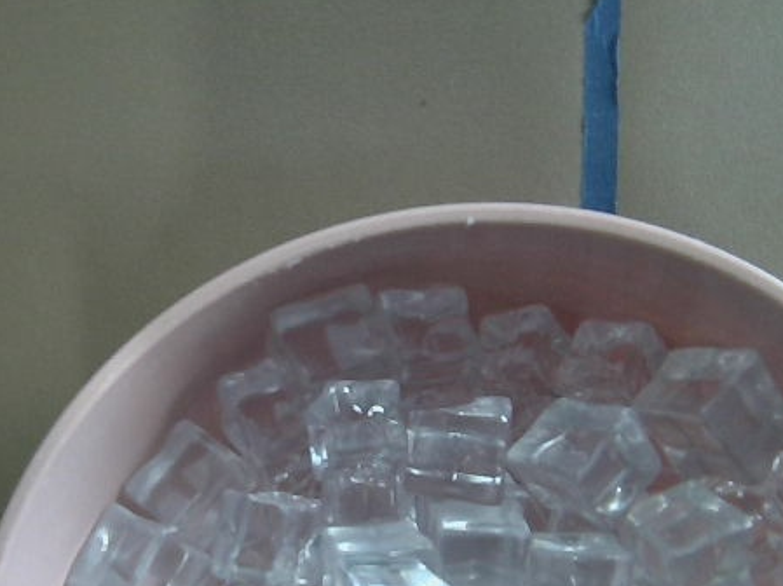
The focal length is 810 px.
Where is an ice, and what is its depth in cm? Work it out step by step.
Position in the image: (712, 407)
Edges: (675, 349), (760, 479)
Span in the image = sqrt((760 - 675)^2 + (479 - 349)^2) = 155 px
True span ≈ 3.3 cm
Depth = focal length * true span / span in the image = 810 * 3.3 / 155 = 17.2 cm
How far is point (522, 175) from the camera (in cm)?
23.7
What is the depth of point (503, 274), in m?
0.18
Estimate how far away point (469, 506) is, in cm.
19.2
